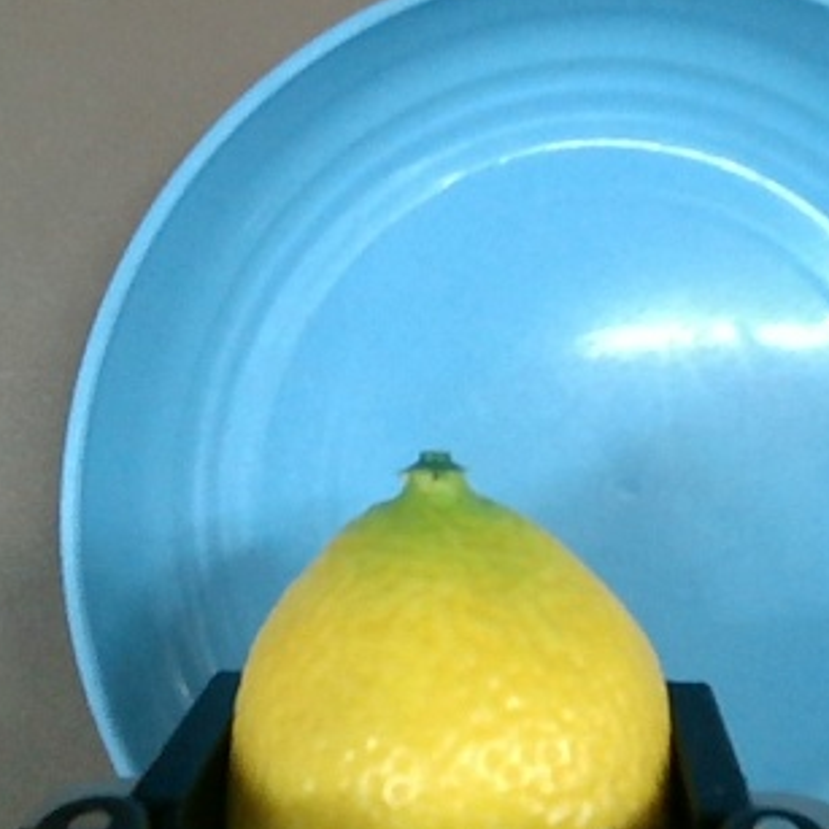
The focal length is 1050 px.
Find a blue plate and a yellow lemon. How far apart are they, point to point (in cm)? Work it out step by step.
Blue plate: at (733, 382), depth ≈ 20.5 cm
Yellow lemon: at (449, 743), depth ≈ 12.1 cm
Offset in the image plane ≈ 6.4 cm
Depth offset = 20.5 - 12.1 = 8.4 cm
Straight-line distance = √(offset in the image plane² + depth offset²) = √(6.4² + 8.4²) = 10.6 cm
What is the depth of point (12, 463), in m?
0.192
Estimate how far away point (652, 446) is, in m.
0.202
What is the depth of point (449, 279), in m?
0.199
